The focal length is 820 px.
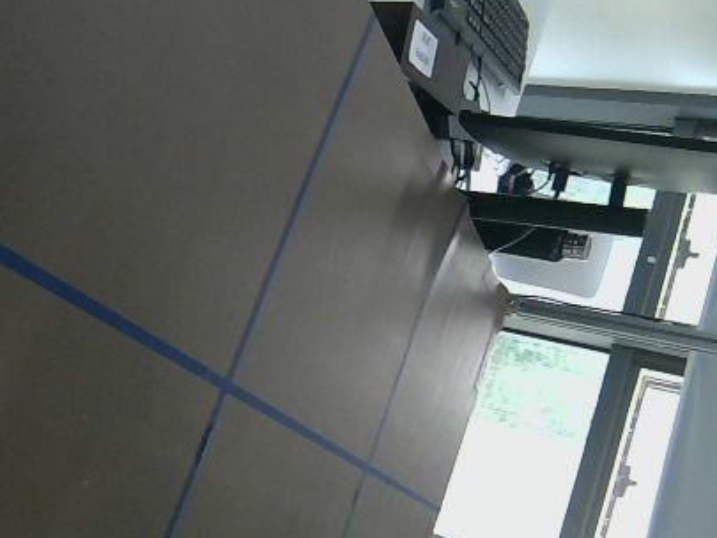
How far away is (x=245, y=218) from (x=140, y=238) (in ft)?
0.443

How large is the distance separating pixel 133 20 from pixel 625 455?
2.545 metres

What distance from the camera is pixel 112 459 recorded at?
596 mm

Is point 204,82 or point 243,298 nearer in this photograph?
point 204,82

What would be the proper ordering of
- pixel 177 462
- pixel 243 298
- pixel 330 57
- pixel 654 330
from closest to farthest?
pixel 177 462
pixel 243 298
pixel 330 57
pixel 654 330

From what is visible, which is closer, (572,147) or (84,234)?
(84,234)

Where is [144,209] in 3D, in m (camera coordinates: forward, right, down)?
(0.582, -0.153, -0.043)

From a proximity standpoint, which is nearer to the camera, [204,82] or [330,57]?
[204,82]

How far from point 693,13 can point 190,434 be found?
228.8cm

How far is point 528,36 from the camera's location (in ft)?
5.050

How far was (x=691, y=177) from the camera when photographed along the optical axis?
3.542ft

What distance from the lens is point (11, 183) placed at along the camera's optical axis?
0.471 meters

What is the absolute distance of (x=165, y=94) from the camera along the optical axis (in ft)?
1.903

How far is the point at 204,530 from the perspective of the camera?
0.735m

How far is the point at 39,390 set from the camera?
1.701 feet

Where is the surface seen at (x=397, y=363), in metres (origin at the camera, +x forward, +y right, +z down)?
(1.093, 0.051, 0.126)

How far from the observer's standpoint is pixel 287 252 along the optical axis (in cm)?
77.9

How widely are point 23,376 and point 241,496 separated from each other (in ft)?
1.101

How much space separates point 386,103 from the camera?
911mm

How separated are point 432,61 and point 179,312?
1.964 ft

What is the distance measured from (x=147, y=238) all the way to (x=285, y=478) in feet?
1.237

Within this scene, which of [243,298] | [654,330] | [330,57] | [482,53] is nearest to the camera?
[243,298]

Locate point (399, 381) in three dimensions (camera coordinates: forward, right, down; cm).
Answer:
(111.2, 5.5, 15.2)
